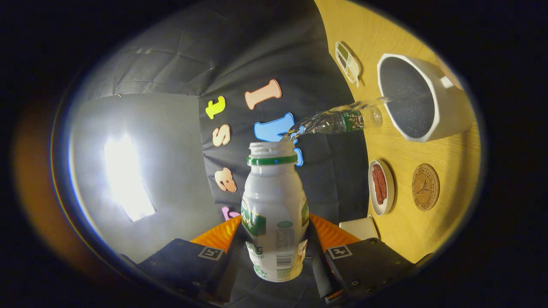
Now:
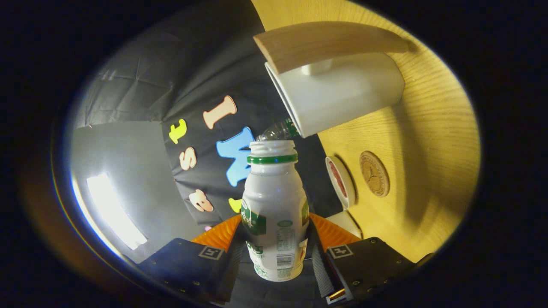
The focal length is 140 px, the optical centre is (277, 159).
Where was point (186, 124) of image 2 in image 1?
[225, 102]
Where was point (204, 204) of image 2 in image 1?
[228, 183]
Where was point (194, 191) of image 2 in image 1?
[221, 168]
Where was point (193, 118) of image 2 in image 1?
[233, 96]
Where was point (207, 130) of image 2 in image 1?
[247, 110]
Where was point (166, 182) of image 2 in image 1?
[193, 156]
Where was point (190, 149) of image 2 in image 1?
[225, 126]
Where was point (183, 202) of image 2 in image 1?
[206, 178]
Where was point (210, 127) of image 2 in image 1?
[251, 108]
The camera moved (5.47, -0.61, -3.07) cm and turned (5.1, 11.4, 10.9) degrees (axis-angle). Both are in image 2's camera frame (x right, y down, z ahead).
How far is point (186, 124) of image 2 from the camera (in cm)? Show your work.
Match in image 1: (225, 102)
Lens distortion: too large to triangulate
Depth by eye: about 92.9 cm
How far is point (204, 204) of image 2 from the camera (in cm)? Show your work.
Match in image 1: (228, 183)
Lens distortion: too large to triangulate
Depth by eye: about 103.9 cm
